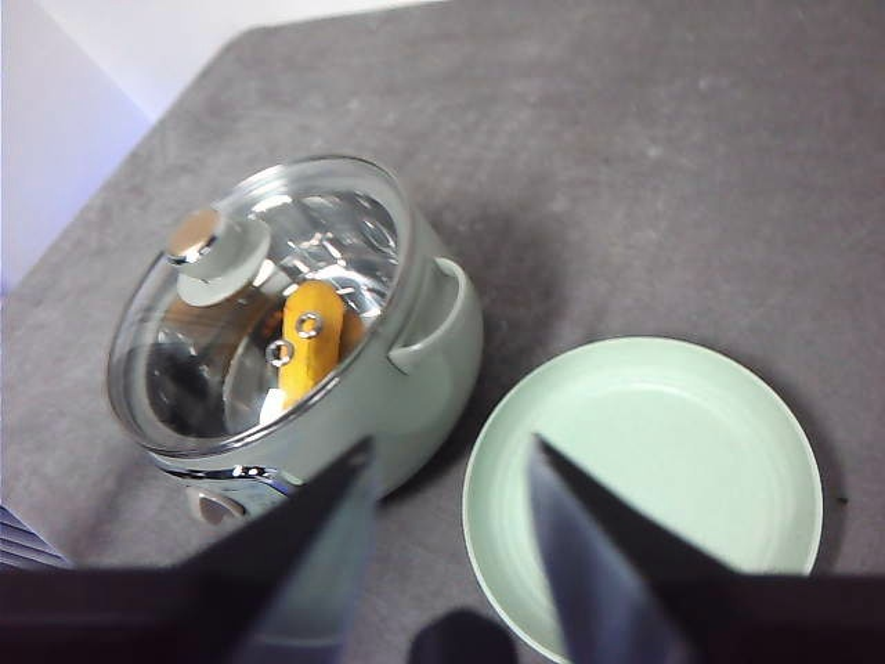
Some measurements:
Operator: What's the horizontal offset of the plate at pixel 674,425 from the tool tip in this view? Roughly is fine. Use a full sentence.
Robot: Compared with the fingertips, the plate at pixel 674,425 sits off to the side by 137 millimetres to the right.
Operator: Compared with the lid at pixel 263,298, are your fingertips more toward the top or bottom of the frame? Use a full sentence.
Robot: The fingertips are nearer the bottom of the frame than the lid at pixel 263,298.
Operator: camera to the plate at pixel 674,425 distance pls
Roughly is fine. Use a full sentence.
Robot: The scene depth at the plate at pixel 674,425 is 387 millimetres.
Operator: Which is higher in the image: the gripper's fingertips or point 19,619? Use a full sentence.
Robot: In the image, the gripper's fingertips appear higher than point 19,619.
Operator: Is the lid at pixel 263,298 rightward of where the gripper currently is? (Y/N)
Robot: N
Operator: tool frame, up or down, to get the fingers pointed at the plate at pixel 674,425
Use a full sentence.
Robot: In the end effector's frame, the vertical direction toward the plate at pixel 674,425 is down.
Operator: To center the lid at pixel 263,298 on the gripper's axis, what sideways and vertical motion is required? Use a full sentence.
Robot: To center the lid at pixel 263,298 on the tool axis, the gripper moves 148 millimetres to the left and 80 millimetres down.
